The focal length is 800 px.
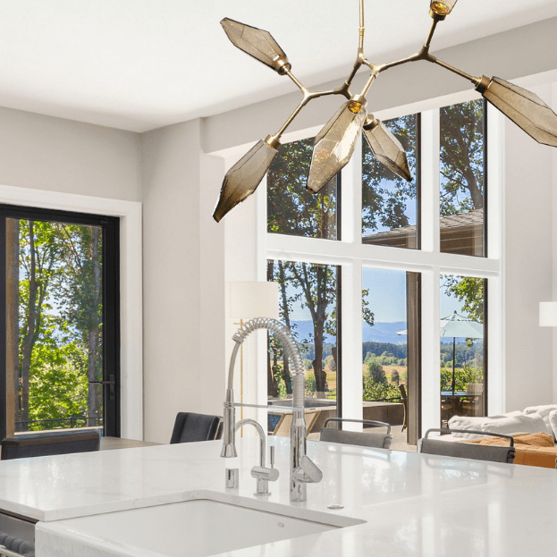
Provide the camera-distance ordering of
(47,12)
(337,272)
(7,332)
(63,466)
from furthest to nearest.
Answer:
(337,272)
(7,332)
(47,12)
(63,466)

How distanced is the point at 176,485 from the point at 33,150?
387 centimetres

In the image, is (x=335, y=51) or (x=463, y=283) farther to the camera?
(x=463, y=283)

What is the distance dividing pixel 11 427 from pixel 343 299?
10.4ft

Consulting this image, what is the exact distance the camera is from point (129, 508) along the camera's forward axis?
198 centimetres

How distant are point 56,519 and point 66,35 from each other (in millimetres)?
2897

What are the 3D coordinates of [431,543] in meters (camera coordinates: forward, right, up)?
(1.52, 0.29, -0.50)

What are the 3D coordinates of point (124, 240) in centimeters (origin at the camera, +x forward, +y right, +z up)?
(600, -116, 28)

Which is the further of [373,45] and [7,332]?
[7,332]

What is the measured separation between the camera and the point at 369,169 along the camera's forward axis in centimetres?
756

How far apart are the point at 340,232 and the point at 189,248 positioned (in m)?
2.03

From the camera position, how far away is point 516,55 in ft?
13.3

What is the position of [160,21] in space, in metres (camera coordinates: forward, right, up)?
(3.90, -0.58, 1.25)

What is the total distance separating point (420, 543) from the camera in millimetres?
1516

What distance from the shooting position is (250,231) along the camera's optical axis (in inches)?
252

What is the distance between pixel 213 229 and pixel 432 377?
3.54 metres

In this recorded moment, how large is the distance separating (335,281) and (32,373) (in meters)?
2.89

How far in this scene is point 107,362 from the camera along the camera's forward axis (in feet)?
19.6

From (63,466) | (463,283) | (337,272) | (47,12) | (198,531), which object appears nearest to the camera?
(198,531)

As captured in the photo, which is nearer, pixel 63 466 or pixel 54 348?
pixel 63 466

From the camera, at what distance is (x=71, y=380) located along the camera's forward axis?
18.9 feet

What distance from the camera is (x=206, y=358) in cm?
561

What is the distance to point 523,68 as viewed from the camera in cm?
403
